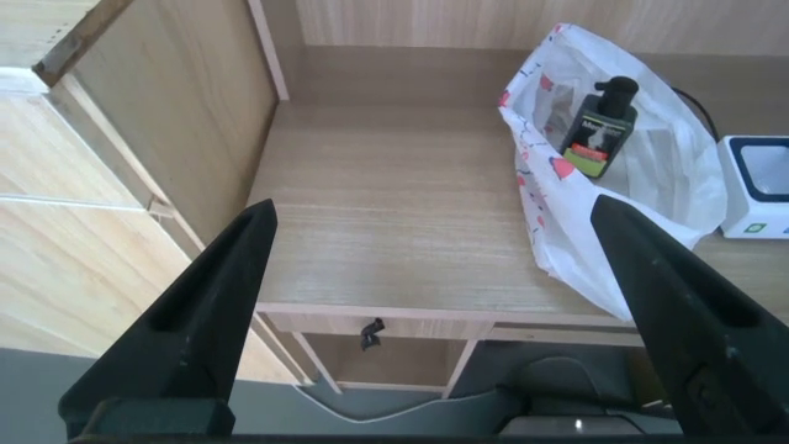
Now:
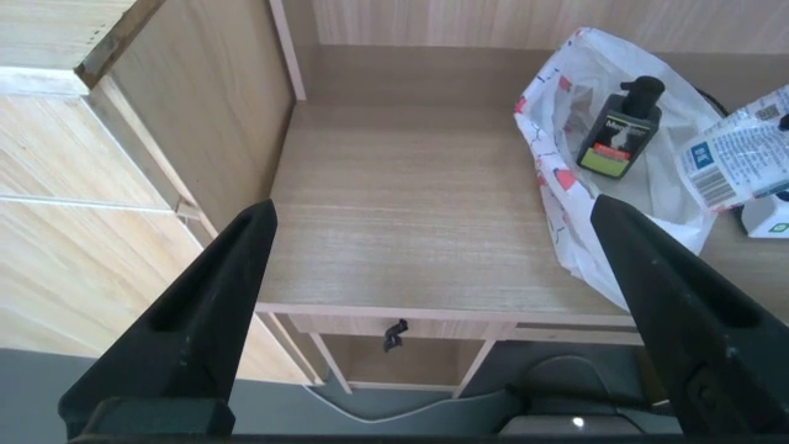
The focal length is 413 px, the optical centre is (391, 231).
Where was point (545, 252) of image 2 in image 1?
[521, 251]
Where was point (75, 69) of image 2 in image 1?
[34, 67]
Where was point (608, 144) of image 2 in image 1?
[585, 145]
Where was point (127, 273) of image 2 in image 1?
[107, 271]
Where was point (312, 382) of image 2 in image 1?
[301, 382]
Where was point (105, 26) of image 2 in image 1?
[67, 25]
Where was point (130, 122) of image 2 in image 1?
[96, 121]
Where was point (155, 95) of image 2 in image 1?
[123, 94]
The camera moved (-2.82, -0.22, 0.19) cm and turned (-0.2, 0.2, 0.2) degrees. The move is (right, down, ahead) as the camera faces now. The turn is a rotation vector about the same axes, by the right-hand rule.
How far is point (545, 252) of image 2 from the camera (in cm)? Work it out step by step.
In image 1: (521, 251)
Lens distortion: small
Without the rotation = (521, 251) rotated by (0.2, -0.2, -0.2) degrees = (519, 249)
Shift in x = 519 - 545 = -26 px
Pixels from centre = 519 - 391 = 128 px
Depth = (focal length * move right - pixels from centre * move ahead) / shift = (413 * (-2.82) - 128 * 0.19) / (-26) = (-1164.66 - 24.32) / (-26) = -1188.98 / (-26) = 45.7 cm
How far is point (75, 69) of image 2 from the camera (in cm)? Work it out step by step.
In image 1: (34, 67)
Lens distortion: small
Without the rotation = (34, 67) rotated by (0.2, -0.2, -0.2) degrees = (30, 66)
Shift in x = 30 - 75 = -45 px
Pixels from centre = 30 - 391 = -361 px
Depth = (focal length * move right - pixels from centre * move ahead) / shift = (413 * (-2.82) - (-361) * 0.19) / (-45) = (-1164.66 - (-68.59)) / (-45) = -1096.07 / (-45) = 24.4 cm
